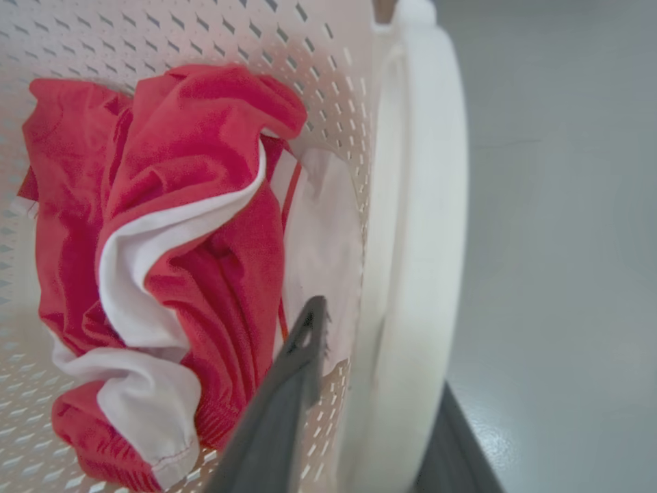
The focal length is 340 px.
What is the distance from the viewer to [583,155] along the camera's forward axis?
0.182 metres

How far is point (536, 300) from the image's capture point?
0.185 m

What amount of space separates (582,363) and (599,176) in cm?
10.6

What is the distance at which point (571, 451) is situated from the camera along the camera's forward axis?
0.180 meters

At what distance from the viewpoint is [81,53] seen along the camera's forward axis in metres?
0.160

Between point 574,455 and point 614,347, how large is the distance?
0.216 feet

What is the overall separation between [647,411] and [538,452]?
6.4 centimetres

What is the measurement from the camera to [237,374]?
0.137 m

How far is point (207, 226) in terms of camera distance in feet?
0.418

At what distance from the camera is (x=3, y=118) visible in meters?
0.190

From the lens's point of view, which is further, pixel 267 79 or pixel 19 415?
pixel 19 415

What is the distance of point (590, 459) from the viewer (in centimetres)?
17.8

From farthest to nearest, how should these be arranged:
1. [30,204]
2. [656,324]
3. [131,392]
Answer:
[30,204] → [656,324] → [131,392]

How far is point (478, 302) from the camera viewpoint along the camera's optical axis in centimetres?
18.9

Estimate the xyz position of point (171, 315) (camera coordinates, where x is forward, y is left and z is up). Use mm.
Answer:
(136, 62, -27)

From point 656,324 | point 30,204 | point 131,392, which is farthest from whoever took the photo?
point 30,204

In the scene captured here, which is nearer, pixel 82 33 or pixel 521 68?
pixel 82 33

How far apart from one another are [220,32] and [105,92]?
8.7cm

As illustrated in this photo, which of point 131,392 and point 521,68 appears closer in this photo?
point 131,392

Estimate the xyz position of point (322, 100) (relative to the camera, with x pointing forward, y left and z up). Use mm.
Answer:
(141, 2, 61)

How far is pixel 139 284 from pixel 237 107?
0.074 meters

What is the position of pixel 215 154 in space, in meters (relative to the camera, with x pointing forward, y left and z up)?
(0.126, 0.041, 0.034)
